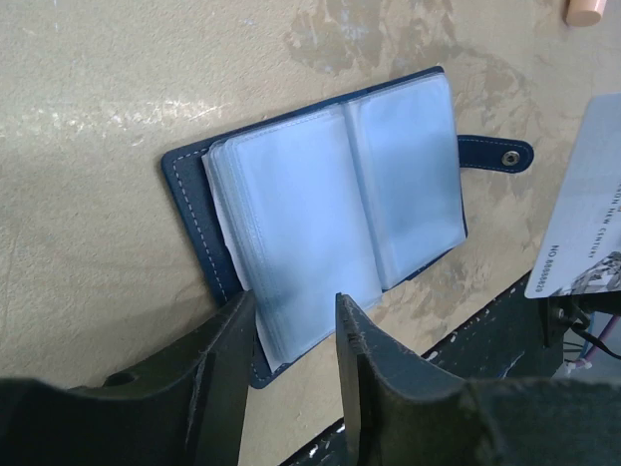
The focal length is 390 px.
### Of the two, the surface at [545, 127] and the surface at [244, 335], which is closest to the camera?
the surface at [244, 335]

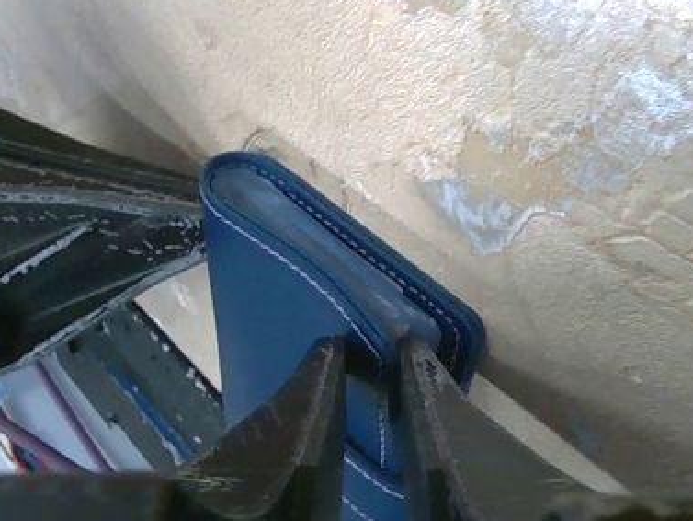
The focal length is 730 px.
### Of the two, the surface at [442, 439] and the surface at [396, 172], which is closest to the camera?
the surface at [442, 439]

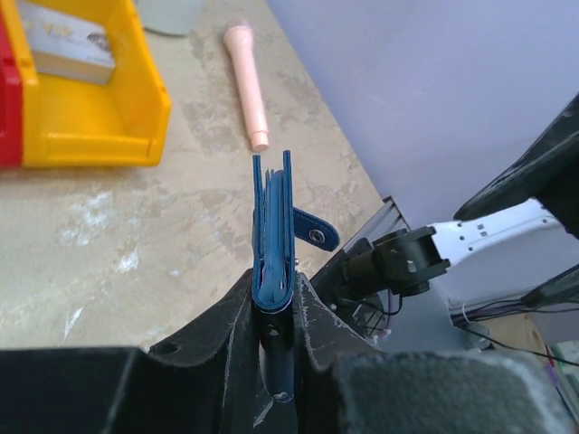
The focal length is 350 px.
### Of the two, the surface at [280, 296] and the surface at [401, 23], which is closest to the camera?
the surface at [280, 296]

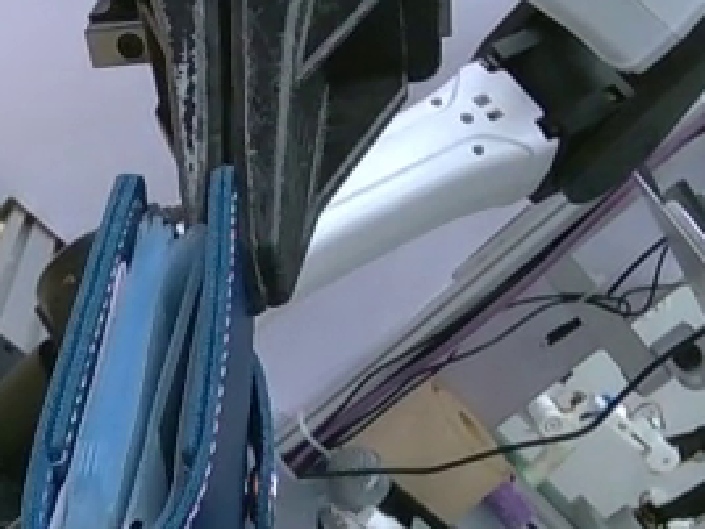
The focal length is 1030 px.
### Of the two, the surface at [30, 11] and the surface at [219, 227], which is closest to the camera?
the surface at [219, 227]

